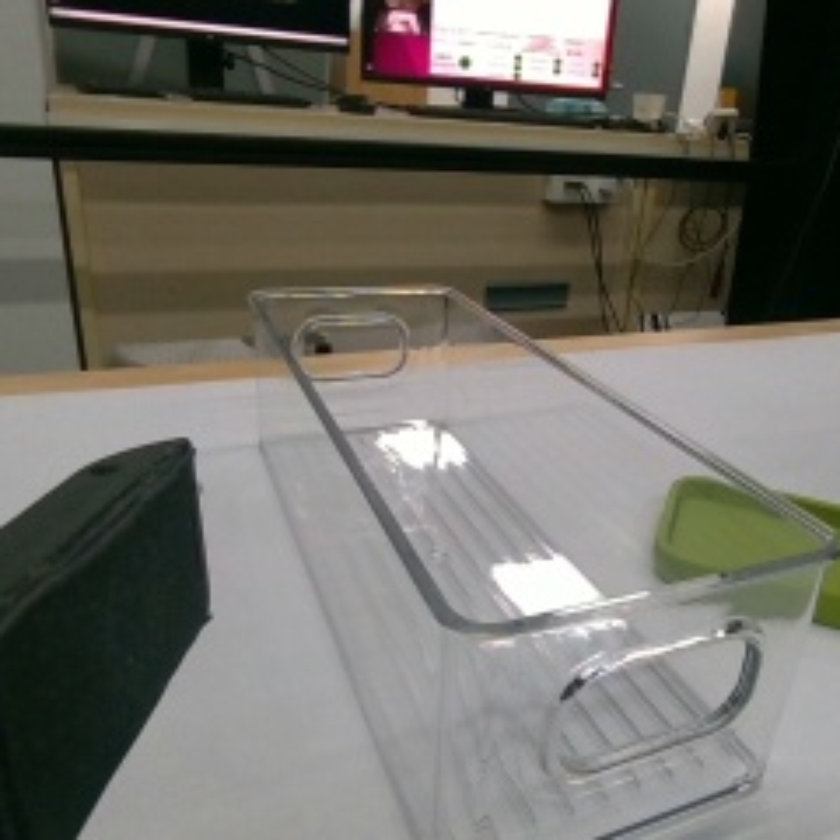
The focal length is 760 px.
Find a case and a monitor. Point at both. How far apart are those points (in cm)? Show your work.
Case: at (568, 680), depth ≈ 15.3 cm
Monitor: at (481, 47), depth ≈ 182.3 cm
Difference across the image ≈ 94.8 cm
Depth difference = 182.3 - 15.3 = 167.0 cm
Total distance = sqrt(difference across the image^2 + depth difference^2) = sqrt(94.8^2 + 167.0^2) = 192.0 cm
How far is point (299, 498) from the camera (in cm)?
27.8
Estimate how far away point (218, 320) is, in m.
1.49
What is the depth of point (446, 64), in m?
1.82
